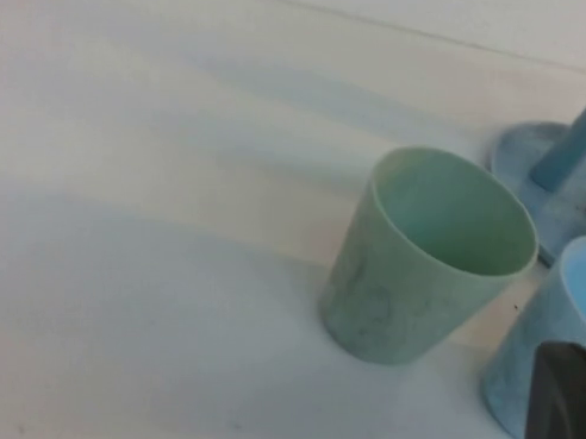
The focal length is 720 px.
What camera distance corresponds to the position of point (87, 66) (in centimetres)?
42.3

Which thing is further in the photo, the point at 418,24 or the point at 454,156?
the point at 418,24

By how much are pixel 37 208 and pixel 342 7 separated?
32.4cm

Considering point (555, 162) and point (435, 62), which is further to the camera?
point (435, 62)

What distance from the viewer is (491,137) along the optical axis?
529 millimetres

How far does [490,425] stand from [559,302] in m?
0.079

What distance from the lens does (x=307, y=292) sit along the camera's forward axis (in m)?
0.362

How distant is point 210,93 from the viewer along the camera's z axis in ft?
1.463

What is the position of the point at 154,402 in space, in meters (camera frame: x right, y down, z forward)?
(-0.056, 0.074, 0.292)

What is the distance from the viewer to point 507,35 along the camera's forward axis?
2.017 ft

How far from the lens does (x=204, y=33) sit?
0.489 m

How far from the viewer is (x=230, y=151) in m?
0.416

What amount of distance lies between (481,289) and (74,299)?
171mm

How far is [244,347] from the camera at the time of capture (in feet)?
1.068

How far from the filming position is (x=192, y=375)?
1.006ft

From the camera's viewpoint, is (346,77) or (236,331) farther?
(346,77)

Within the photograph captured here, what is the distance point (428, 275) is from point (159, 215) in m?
0.145

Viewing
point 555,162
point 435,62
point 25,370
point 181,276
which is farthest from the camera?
point 435,62

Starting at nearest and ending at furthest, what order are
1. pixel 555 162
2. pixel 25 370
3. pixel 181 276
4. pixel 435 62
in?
1. pixel 25 370
2. pixel 181 276
3. pixel 555 162
4. pixel 435 62

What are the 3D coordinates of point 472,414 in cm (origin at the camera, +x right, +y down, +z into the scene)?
(8.6, 9.3, 34.4)

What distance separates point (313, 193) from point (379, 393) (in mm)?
129

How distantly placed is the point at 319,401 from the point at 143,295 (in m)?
0.092

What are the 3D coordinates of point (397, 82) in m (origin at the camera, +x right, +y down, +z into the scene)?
(0.078, -0.102, 0.534)
